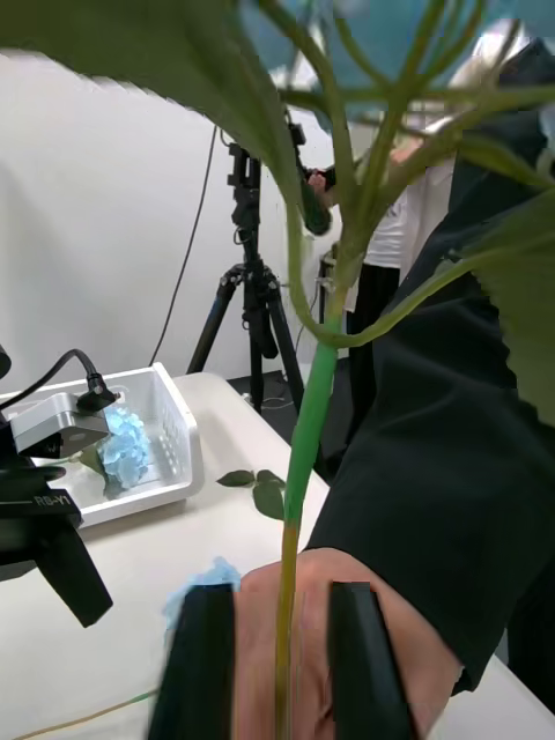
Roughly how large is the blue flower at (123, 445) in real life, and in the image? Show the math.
Physical size ≈ 12.5 cm
Endpoints: (123, 407), (123, 487)
Size in the image = 487 - 407 = 80 px
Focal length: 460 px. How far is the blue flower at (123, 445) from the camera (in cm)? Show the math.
Depth = focal length · physical size / size in the image = 460 · 12.5 / 80 = 71.9 cm
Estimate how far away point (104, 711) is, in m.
0.413
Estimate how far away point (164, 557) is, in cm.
57.9
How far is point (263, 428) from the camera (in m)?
0.857
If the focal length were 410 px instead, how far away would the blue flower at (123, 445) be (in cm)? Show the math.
Depth = focal length · physical size / size in the image = 410 · 12.5 / 80 = 64.1 cm
